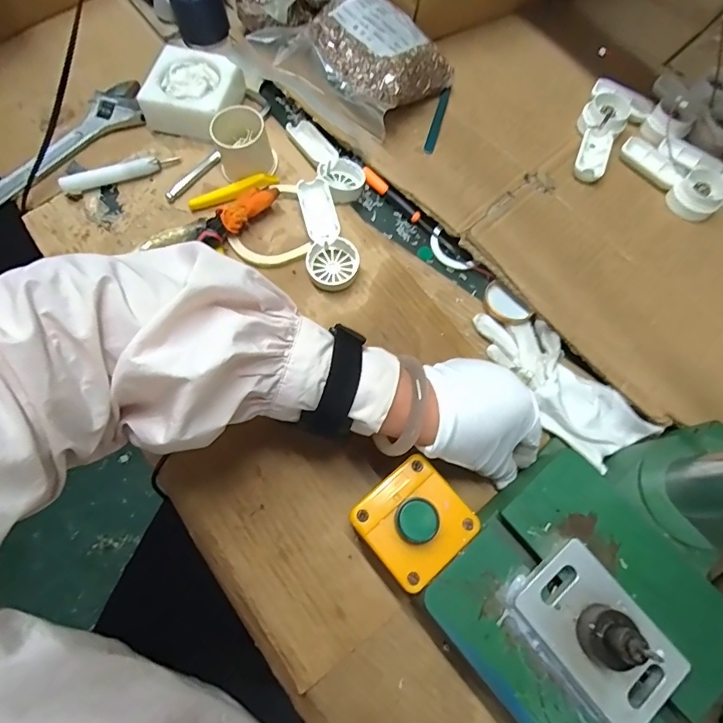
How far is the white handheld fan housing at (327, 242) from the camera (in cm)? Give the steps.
Opposite edges: (320, 178), (335, 291)
Physical size parallel to the image plane ≈ 10.9 cm
Size in the image = √((335 - 320)² + (291 - 178)²) = 114 px
Focal length ≈ 450 px
Distance from the camera = focal length × physical size / size in the image = 450 × 10.9 / 114 = 43.0 cm
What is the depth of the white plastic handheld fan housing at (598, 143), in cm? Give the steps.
Opposite edges: (615, 93), (576, 178)
Physical size parallel to the image plane ≈ 9.9 cm
Size in the image = √((615 - 576)² + (178 - 93)²) = 94 px
Distance from the camera = focal length × physical size / size in the image = 450 × 9.9 / 94 = 47.4 cm
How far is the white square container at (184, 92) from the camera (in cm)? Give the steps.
Opposite edges: (143, 83), (241, 103)
Physical size parallel to the image plane ≈ 10.5 cm
Size in the image = √((241 - 143)² + (103 - 83)²) = 100 px
Distance from the camera = focal length × physical size / size in the image = 450 × 10.5 / 100 = 47.2 cm
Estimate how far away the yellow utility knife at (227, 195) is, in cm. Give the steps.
Opposite edges: (189, 208), (275, 175)
Physical size parallel to the image plane ≈ 9.2 cm
Size in the image = √((275 - 189)² + (208 - 175)²) = 92 px
Distance from the camera = focal length × physical size / size in the image = 450 × 9.2 / 92 = 45.0 cm
